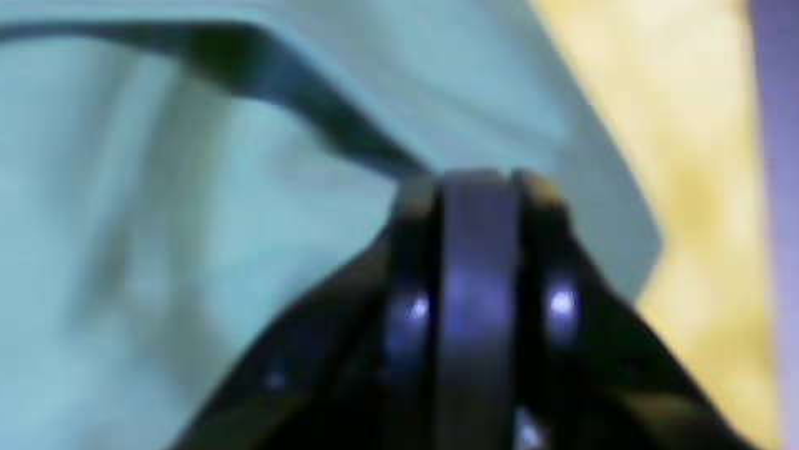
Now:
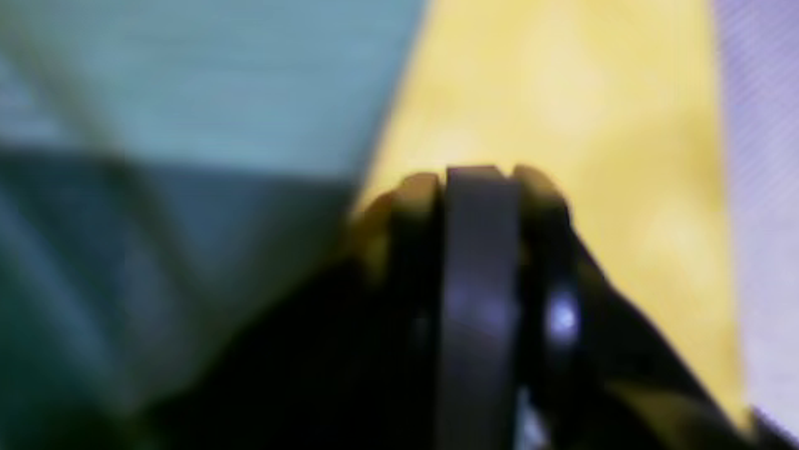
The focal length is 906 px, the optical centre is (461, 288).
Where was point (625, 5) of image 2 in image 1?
[733, 269]
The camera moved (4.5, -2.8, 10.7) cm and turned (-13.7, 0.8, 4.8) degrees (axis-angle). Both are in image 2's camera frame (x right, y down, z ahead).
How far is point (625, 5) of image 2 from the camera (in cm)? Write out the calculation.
In image 1: (733, 269)
Lens distortion: small
Corrected for the turn = (733, 269) rotated by (13.7, -0.8, -4.8) degrees = (717, 24)
Parallax in x = 717 − 625 = 92 px
Pixels from centre = 717 − 461 = 256 px
Depth = (focal length × move right − pixels from centre × move ahead) ÷ parallax = (906 × 4.5 − 256 × 10.7) ÷ 92 = (4077 − 2739.2) ÷ 92 = 1337.8 ÷ 92 = 14.5 cm
